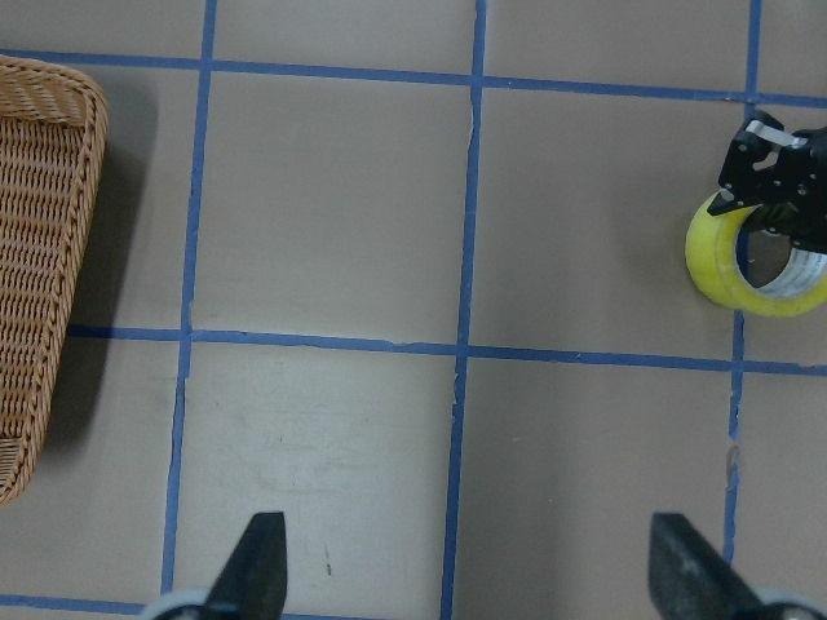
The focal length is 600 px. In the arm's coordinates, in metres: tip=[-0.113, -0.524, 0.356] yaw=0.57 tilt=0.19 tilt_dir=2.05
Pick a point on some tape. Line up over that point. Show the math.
Tape: pixel (796, 291)
Going straight down, the gripper lands at: (428, 412)
Offset right in the picture: about 0.299 m
Offset up in the picture: about 0.096 m
Picture right, in the arm's axes = (cos(yaw), sin(yaw)) = (cos(0.57), sin(0.57)) = (0.842, 0.540)
Picture up, in the arm's axes = (-sin(yaw), cos(yaw)) = (-0.540, 0.842)
Move = offset right * picture right + offset up * picture up = 0.299 * (0.842, 0.540) + 0.096 * (-0.540, 0.842) = (0.200, 0.242) m
Goal = tip + move = (-0.113, -0.524) + (0.200, 0.242) = (0.087, -0.282) m
Distance to move = sqrt(0.200^2 + 0.242^2) = 0.314 m
Already lined up (within 0.02 m)? 0.314 >= 0.02, so no
